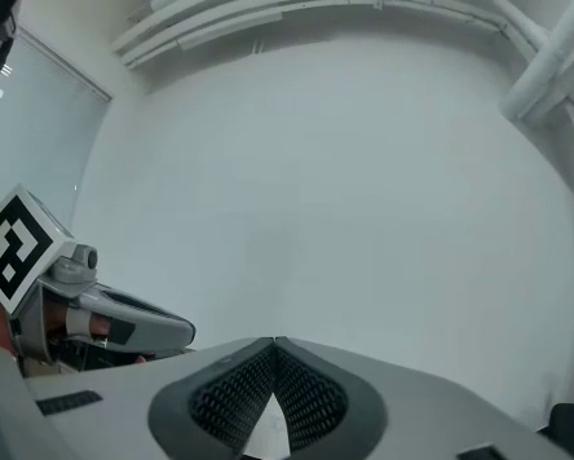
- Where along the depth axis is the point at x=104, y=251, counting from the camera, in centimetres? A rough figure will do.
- It's roughly 111 centimetres from the lens.
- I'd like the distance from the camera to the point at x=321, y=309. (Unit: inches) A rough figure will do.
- It's about 29 inches away.
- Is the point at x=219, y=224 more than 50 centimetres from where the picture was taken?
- yep
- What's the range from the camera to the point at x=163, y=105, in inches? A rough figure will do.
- Approximately 51 inches.
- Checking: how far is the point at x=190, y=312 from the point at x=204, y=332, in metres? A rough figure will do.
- About 0.13 metres apart.
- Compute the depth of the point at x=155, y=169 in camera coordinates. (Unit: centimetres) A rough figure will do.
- I'd estimate 113 centimetres.
